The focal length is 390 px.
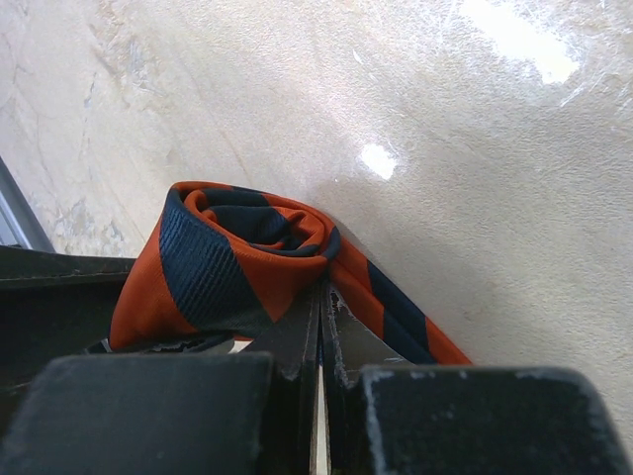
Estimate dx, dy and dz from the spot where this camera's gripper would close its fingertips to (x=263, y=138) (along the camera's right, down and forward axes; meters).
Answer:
(-0.024, -0.062, 0.013)

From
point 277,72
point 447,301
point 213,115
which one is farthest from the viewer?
point 213,115

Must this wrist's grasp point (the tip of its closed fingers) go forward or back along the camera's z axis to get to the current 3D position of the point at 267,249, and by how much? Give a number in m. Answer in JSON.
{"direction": "back", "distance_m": 0.044}

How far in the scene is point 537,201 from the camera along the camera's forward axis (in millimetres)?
109

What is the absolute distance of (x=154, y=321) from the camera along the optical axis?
0.101 metres

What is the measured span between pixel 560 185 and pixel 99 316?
0.135 m

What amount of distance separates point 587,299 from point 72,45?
0.300m

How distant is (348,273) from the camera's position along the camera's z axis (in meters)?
0.141

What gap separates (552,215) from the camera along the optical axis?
0.108 metres

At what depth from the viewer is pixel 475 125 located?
115 millimetres

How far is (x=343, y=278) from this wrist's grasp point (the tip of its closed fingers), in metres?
0.016

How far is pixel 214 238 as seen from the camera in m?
0.096

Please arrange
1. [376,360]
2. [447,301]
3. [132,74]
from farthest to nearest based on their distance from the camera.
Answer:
[132,74], [447,301], [376,360]

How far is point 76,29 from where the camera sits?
0.771ft

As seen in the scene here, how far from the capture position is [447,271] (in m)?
0.127

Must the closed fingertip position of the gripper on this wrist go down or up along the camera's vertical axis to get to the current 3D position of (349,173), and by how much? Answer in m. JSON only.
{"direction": "up", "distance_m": 0.043}

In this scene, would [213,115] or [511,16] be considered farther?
[213,115]

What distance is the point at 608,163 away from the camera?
0.099 metres

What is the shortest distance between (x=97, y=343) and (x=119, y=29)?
180mm

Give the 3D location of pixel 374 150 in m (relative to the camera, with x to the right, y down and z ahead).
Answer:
(0.017, -0.032, 0.135)

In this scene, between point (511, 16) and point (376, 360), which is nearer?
point (376, 360)

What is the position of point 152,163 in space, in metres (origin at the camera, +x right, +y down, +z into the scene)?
(-0.093, -0.043, 0.211)

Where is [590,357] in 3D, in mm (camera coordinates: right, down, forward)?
(74, 32, 107)

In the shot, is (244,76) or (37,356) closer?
(37,356)

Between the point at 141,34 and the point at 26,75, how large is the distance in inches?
6.02

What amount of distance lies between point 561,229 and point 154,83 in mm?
195
